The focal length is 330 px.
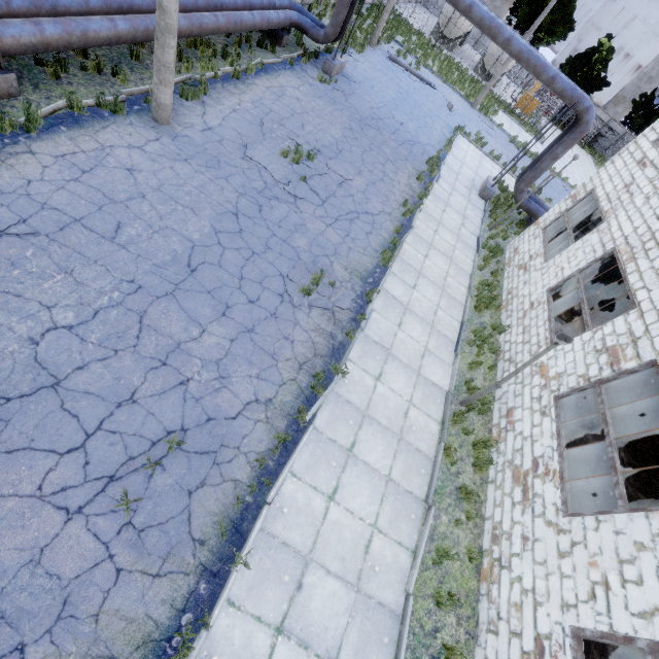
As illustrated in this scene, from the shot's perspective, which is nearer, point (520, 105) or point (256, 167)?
point (256, 167)

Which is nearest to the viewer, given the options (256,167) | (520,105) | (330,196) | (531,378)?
(531,378)

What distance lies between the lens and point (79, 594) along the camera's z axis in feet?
13.8

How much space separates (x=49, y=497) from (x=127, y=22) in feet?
38.1

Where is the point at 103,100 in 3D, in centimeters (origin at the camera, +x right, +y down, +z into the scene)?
(-581, -589, 847)

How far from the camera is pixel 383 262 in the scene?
414 inches

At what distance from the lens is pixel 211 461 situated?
18.3ft

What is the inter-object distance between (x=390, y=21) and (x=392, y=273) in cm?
3154

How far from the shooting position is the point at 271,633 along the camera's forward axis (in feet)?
15.9

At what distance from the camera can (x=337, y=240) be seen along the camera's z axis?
10258 millimetres

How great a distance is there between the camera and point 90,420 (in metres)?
5.17

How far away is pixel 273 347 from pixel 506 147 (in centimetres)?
2757

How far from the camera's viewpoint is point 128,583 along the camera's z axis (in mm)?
4453

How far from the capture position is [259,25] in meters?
13.5

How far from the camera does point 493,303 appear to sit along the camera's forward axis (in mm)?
11867

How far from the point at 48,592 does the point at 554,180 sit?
3538 cm

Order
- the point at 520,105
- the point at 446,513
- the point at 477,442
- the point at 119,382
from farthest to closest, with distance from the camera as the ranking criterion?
the point at 520,105 > the point at 477,442 > the point at 446,513 > the point at 119,382

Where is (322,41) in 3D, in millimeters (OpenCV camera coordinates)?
(-324, -13914, 15930)

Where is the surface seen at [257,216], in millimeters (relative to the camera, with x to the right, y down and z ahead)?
(-2001, -3152, 9211)

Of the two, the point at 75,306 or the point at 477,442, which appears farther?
the point at 477,442

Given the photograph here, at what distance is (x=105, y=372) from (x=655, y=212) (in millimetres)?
13453

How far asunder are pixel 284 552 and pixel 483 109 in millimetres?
33908

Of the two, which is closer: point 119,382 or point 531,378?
point 119,382
